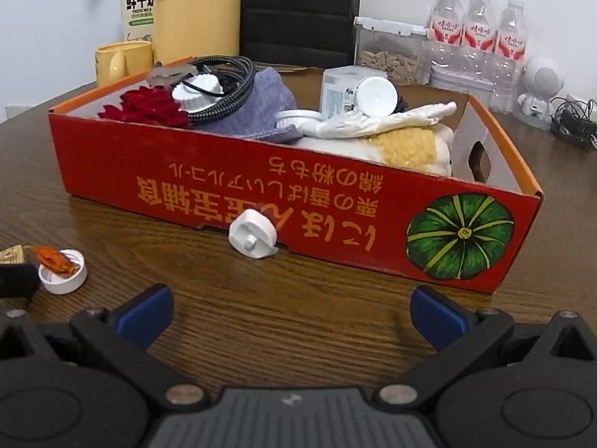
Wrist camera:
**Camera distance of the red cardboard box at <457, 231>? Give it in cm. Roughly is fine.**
18 cm

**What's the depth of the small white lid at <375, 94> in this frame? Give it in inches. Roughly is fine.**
9 in

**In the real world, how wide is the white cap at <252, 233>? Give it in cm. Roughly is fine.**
3 cm

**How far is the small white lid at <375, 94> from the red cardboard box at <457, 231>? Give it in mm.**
105 mm

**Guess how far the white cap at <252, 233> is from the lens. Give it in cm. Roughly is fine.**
20 cm

